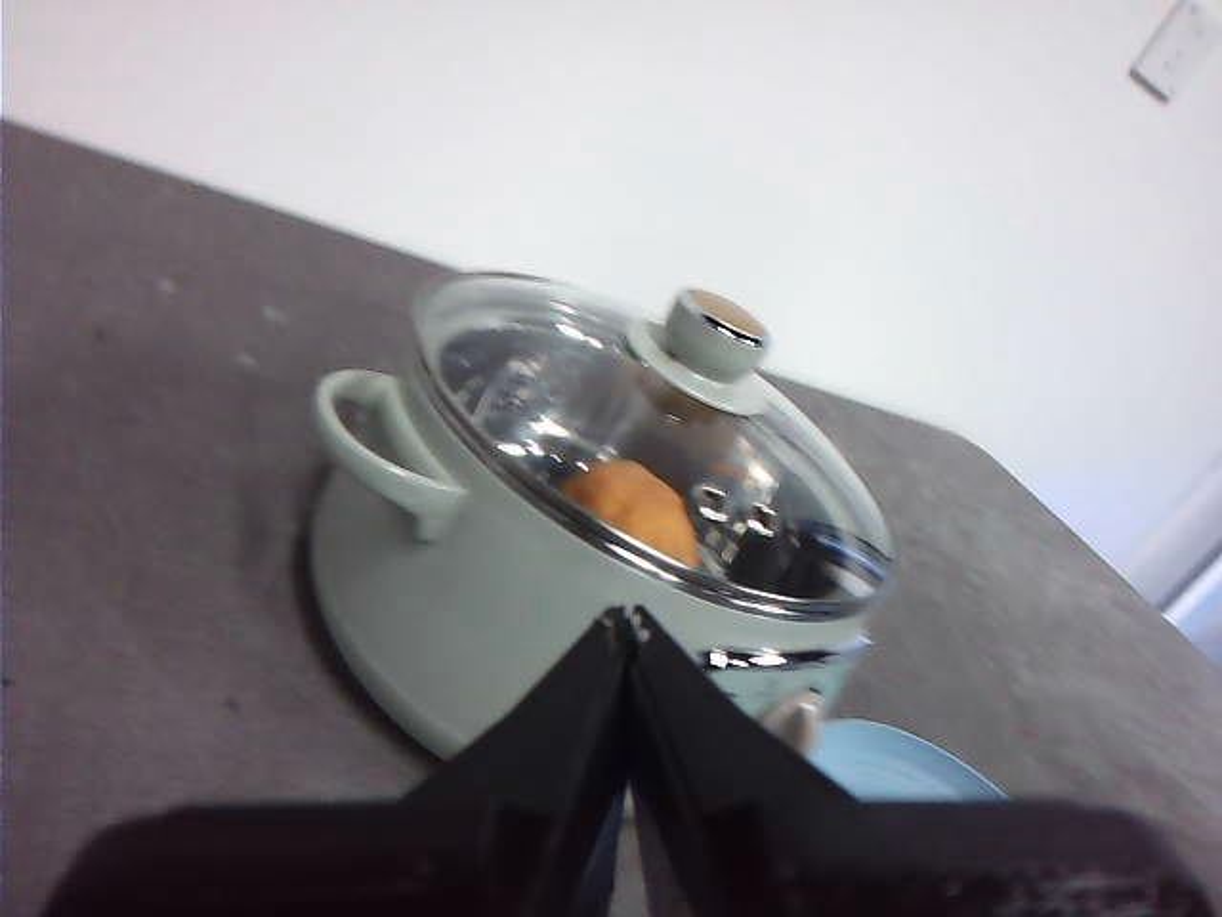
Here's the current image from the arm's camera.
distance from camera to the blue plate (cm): 47.5
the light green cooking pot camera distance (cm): 30.6
